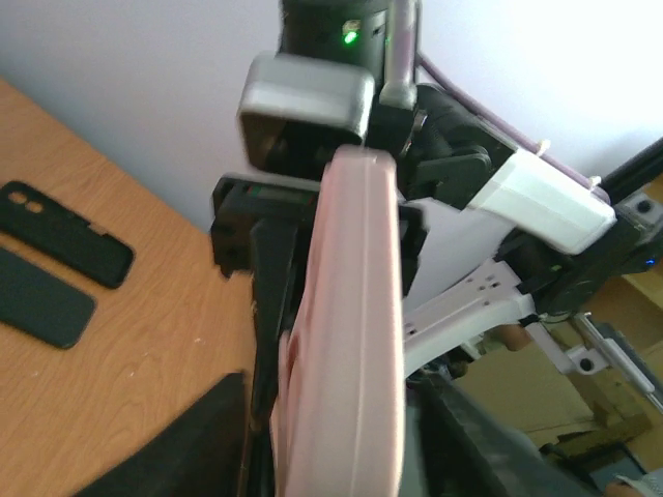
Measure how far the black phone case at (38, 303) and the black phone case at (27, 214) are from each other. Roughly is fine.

The direct distance between the black phone case at (38, 303) and the black phone case at (27, 214) works out to 114 mm.

